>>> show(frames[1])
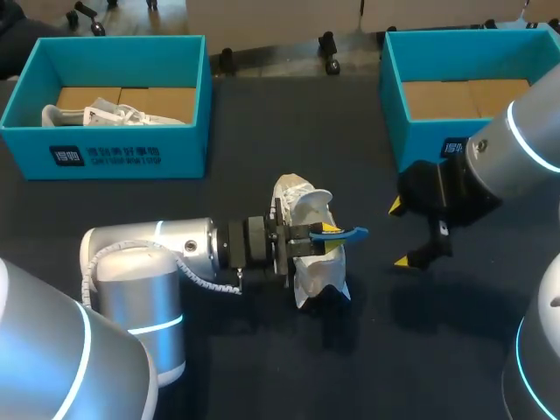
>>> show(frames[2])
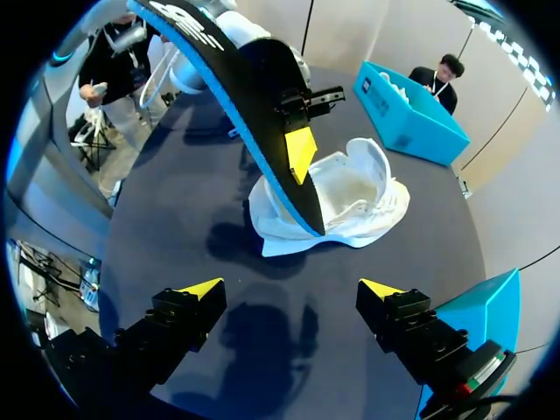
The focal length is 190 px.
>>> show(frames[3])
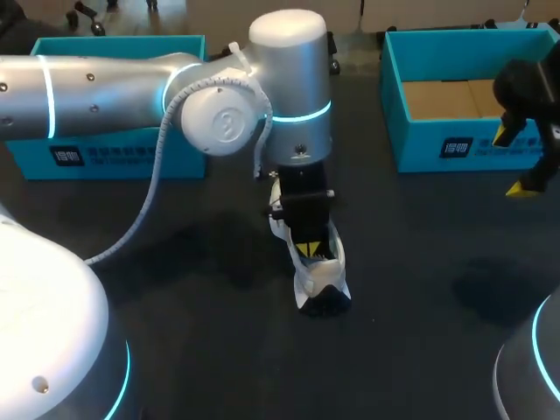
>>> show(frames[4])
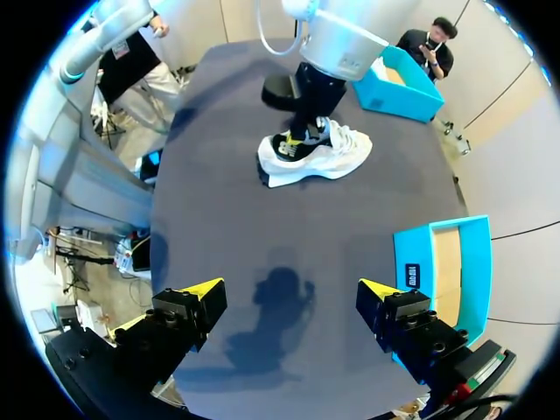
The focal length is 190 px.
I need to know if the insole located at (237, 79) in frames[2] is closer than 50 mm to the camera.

No.

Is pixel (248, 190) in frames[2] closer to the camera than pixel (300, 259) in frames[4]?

Yes.

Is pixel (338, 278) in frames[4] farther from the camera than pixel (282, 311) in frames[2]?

Yes.

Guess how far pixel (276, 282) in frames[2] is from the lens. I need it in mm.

255 mm.

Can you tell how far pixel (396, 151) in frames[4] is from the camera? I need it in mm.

475 mm.

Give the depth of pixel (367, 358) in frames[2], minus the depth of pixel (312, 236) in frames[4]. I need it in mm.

-202 mm.

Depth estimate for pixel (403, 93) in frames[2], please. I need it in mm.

415 mm.

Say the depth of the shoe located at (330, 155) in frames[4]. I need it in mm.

362 mm.

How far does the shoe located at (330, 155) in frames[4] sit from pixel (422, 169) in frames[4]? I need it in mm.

357 mm.

